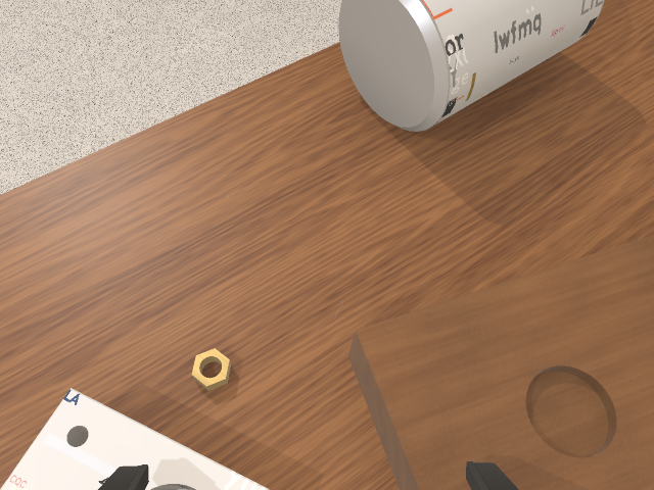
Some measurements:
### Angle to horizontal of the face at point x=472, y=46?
About 57 deg

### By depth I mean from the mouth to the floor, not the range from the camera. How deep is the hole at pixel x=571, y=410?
About 0.2 inches

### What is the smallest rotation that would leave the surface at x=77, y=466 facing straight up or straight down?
About 0 deg

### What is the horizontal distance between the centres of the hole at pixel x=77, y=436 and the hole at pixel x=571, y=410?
About 6.3 inches

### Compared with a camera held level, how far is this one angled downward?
About 60 deg

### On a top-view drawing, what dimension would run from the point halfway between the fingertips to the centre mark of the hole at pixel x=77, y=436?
About 2.9 inches

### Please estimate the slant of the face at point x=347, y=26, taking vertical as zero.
About 0 deg

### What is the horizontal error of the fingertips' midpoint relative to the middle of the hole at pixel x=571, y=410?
About 3.6 inches

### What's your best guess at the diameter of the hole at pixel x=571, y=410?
About 1.2 inches

